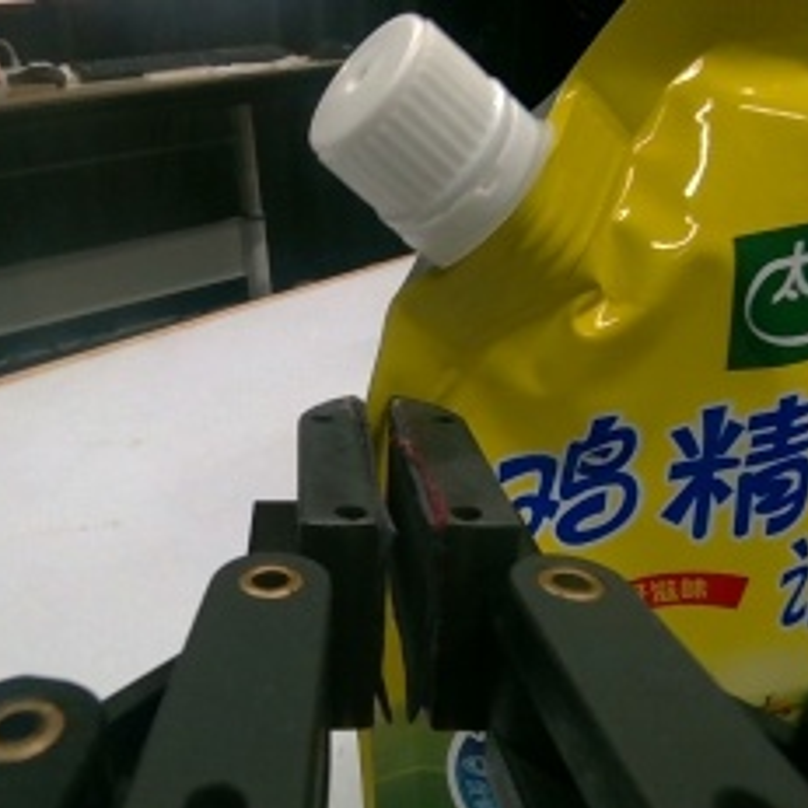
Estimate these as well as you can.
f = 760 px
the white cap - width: 3cm
